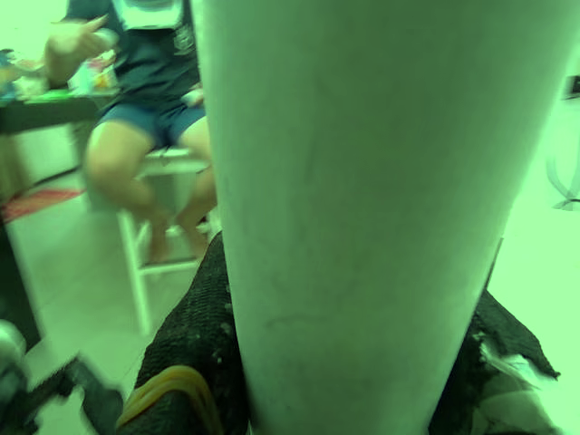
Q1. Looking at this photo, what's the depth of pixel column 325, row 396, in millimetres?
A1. approx. 55 millimeters

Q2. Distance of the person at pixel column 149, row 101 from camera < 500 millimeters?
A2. no

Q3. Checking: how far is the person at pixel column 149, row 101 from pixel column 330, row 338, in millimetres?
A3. approx. 1155 millimeters

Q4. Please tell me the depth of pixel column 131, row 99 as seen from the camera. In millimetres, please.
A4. approx. 1069 millimeters

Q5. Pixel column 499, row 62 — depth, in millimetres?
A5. approx. 41 millimeters

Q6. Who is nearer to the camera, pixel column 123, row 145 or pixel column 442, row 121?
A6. pixel column 442, row 121

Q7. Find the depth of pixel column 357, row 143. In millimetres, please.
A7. approx. 46 millimeters

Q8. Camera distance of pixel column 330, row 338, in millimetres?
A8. approx. 56 millimeters

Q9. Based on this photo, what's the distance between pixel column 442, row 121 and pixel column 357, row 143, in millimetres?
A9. approx. 10 millimeters

